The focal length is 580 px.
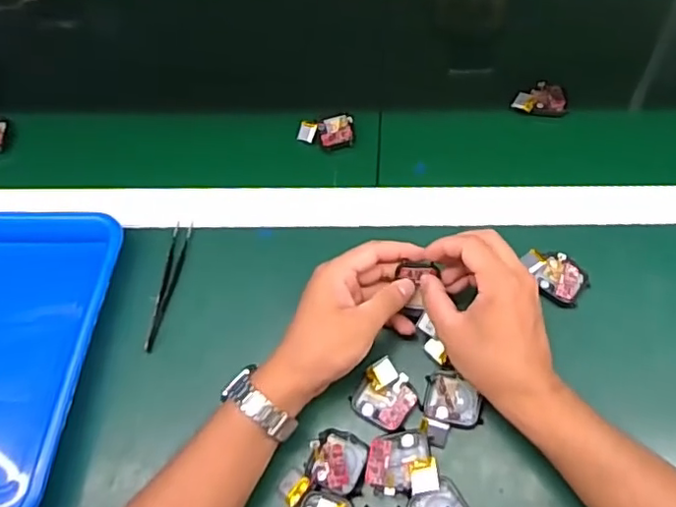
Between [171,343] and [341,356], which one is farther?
[171,343]

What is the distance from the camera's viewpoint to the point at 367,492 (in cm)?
44.6

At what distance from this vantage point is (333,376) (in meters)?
0.433

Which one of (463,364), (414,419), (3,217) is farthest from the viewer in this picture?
(3,217)

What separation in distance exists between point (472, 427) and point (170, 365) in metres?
0.248

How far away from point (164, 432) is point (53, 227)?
0.203 meters

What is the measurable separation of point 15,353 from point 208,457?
222 mm

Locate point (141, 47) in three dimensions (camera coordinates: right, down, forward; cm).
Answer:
(-33.4, -36.6, 106.0)

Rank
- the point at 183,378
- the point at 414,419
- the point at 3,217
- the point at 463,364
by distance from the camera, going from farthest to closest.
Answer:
1. the point at 3,217
2. the point at 183,378
3. the point at 414,419
4. the point at 463,364

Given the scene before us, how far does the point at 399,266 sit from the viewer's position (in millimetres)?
464

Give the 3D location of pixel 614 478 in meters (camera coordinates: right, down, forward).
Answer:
(0.176, 0.141, 0.365)

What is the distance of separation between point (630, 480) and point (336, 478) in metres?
0.201

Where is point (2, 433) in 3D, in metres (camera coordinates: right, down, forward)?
(-0.246, 0.131, 0.521)

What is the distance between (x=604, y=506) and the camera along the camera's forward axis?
0.367 meters

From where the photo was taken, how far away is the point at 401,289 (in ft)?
1.511

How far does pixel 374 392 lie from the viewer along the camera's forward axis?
46.9 centimetres

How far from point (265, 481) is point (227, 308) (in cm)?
14.7

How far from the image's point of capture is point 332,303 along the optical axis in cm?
44.2

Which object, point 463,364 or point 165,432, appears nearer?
point 463,364

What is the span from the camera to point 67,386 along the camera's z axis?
49.4cm

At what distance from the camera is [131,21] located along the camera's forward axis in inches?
41.24

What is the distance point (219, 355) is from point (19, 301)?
0.178 metres
